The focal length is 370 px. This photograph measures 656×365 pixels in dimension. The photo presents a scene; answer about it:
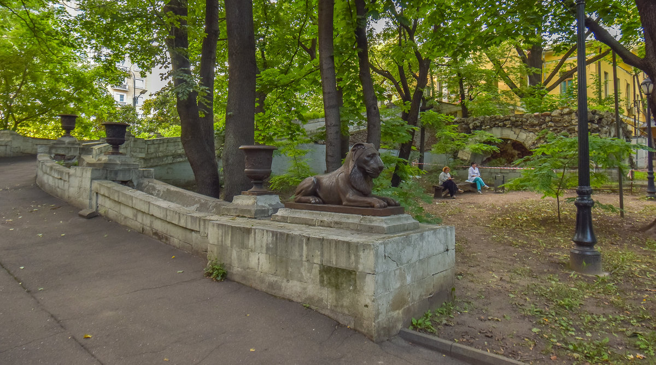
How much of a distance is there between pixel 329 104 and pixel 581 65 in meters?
4.57

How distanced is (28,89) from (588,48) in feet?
96.7

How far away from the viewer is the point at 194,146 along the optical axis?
31.7ft

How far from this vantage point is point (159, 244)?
641cm

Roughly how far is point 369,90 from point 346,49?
4.58 feet

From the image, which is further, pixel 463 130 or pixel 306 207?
pixel 463 130

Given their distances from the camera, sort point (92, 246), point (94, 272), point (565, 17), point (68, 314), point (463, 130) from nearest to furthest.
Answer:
point (68, 314)
point (94, 272)
point (92, 246)
point (565, 17)
point (463, 130)

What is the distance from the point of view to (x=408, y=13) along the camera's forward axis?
10.6 m

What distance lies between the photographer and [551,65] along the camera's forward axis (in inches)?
1053

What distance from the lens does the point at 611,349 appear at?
3.69 metres

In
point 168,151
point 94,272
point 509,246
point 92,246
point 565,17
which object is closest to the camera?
point 94,272

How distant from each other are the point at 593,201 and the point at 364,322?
5346mm

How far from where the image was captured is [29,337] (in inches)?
133

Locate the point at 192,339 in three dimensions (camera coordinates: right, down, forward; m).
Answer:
(-1.31, 1.52, 3.57)

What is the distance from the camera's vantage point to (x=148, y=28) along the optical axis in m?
9.51

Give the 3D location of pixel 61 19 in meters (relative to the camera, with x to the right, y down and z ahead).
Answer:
(-7.55, -4.62, 10.45)

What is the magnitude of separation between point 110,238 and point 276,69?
704 centimetres

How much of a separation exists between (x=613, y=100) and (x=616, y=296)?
70.3ft

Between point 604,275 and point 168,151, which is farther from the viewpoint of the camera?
point 168,151

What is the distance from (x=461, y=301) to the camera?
486cm

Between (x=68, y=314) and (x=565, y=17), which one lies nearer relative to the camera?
(x=68, y=314)

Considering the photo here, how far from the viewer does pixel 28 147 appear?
17.9 m

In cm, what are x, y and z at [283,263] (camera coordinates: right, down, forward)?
(-53, 98, 445)
